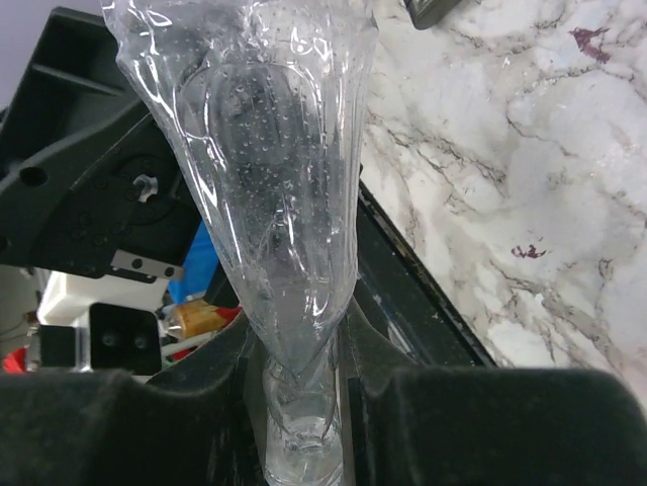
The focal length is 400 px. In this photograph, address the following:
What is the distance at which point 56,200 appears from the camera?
0.497 feet

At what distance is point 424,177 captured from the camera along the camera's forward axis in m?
0.348

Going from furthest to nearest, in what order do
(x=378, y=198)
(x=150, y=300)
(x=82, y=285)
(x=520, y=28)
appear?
(x=378, y=198) > (x=520, y=28) > (x=150, y=300) > (x=82, y=285)

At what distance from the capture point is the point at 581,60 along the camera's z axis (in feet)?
0.748

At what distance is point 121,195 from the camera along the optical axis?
19.1 cm

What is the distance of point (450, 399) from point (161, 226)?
0.218 metres

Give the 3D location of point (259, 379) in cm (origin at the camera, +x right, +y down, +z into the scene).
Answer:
(-1.4, 2.7, 8.2)

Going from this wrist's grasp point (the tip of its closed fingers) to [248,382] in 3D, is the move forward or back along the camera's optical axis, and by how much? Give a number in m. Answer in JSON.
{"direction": "back", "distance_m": 0.077}

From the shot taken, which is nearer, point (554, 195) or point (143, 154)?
point (143, 154)

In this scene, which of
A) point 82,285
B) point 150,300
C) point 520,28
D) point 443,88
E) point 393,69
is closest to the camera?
point 82,285

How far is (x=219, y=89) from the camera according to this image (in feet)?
0.260

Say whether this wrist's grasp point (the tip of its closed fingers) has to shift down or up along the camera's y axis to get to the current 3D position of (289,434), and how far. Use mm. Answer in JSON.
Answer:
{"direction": "down", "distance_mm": 33}

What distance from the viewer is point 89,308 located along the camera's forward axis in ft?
0.673

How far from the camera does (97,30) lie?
148 millimetres

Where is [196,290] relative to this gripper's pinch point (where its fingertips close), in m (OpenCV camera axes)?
(-0.269, 0.074, 0.689)

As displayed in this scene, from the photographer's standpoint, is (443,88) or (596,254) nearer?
(596,254)

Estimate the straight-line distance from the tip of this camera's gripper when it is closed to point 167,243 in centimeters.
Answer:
11.9

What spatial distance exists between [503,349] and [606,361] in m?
0.075

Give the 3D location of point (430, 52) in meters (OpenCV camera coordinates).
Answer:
(0.082, -0.153, 0.311)

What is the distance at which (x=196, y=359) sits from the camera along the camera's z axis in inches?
3.27

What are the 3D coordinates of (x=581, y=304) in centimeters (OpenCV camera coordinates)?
(17.0, 3.9, 26.1)

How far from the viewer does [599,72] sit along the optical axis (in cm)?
22.2

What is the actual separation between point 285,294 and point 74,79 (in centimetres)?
12.5

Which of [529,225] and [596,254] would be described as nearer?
[596,254]

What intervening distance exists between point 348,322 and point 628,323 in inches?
8.88

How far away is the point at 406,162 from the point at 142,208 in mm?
235
